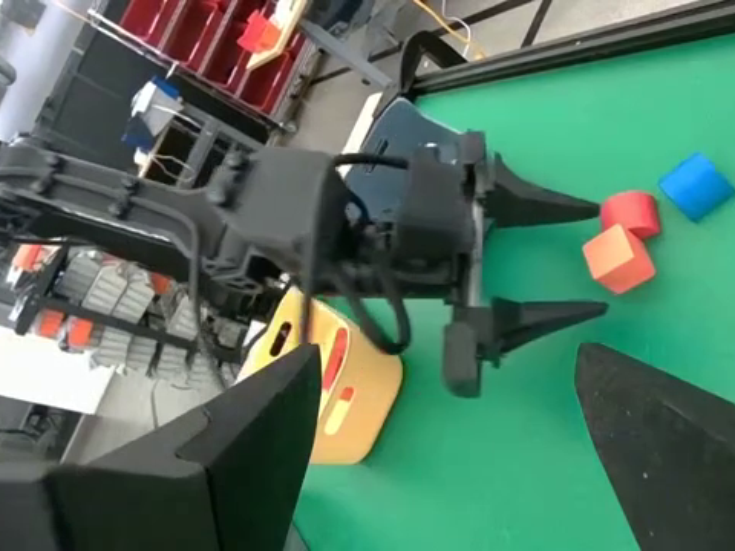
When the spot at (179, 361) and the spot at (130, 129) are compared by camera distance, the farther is the spot at (130, 129).
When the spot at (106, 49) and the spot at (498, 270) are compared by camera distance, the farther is the spot at (106, 49).
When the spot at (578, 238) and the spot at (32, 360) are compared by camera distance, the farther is the spot at (32, 360).
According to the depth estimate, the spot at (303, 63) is 3.9m from the camera.
